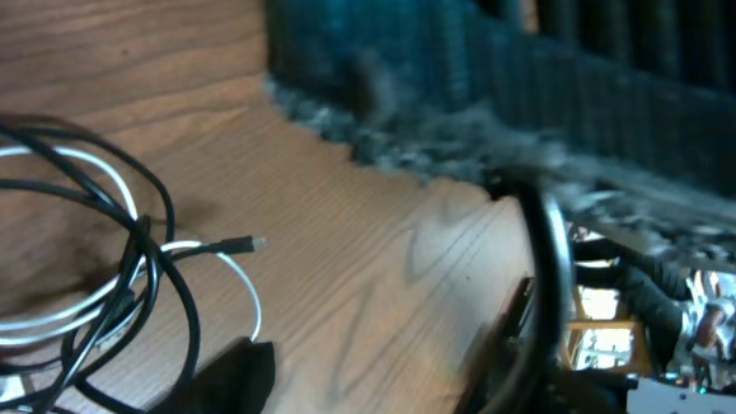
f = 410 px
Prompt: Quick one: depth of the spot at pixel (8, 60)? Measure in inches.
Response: Approximately 8.5 inches.

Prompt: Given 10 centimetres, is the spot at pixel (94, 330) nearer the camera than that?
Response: No.

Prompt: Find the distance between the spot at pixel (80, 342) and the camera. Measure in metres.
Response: Approximately 0.212 metres.

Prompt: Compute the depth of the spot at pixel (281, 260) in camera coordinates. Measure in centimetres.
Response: Approximately 31.5 centimetres.

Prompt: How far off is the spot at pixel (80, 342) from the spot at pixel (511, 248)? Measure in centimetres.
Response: Approximately 52.9 centimetres.

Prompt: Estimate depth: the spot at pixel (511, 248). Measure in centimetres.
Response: Approximately 60.1 centimetres.

